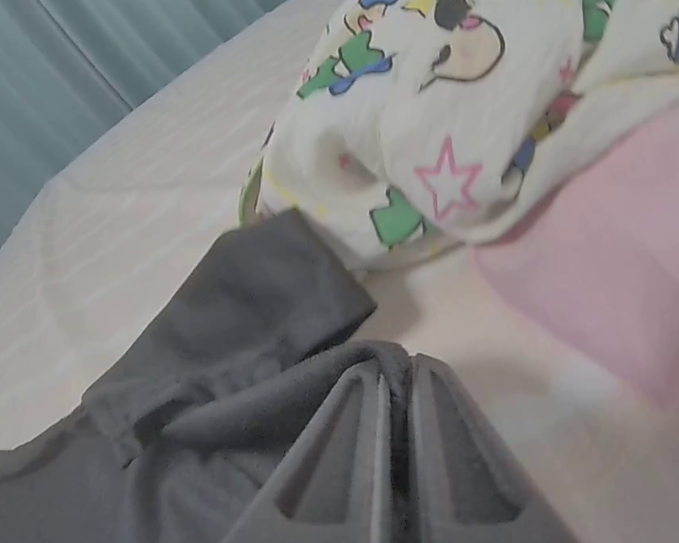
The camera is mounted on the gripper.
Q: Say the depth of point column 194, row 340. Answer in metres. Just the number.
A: 0.18
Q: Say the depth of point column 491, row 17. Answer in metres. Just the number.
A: 0.11
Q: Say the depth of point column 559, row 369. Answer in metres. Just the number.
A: 0.12
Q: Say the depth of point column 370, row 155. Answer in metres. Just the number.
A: 0.14
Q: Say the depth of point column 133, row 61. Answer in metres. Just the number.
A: 1.26
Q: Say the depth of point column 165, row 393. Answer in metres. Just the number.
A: 0.17
